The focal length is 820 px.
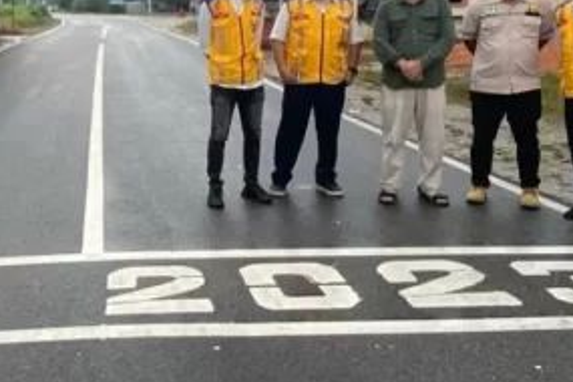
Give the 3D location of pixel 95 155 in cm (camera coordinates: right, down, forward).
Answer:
(-190, -34, 796)

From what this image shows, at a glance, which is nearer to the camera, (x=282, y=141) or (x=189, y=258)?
(x=189, y=258)

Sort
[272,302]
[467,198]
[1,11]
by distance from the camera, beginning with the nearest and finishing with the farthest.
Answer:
[272,302] → [467,198] → [1,11]

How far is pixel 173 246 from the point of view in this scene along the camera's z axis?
517 cm

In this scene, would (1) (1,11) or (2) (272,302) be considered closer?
(2) (272,302)

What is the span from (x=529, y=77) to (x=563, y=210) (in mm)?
1019

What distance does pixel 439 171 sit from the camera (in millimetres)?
6496

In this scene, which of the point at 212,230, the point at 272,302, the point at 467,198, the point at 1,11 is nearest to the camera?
the point at 272,302

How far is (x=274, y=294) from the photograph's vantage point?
4.42 m

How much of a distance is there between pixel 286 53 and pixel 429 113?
119 cm

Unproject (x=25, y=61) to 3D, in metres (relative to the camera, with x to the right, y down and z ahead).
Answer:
(-6.50, -3.22, 19.55)

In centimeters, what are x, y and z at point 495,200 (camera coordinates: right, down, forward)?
(159, 5, 668)

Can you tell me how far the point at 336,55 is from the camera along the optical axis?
6.40m

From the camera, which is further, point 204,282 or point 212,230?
point 212,230

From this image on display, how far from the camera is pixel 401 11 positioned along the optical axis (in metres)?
6.33

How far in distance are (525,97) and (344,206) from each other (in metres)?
1.54

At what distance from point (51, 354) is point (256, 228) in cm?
229

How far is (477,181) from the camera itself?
6600 millimetres

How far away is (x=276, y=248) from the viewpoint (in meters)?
5.23

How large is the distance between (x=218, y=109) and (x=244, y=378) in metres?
3.12

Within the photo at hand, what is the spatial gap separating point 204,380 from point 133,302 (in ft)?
3.00

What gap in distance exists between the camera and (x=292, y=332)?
395 cm

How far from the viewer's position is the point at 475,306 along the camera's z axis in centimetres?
441
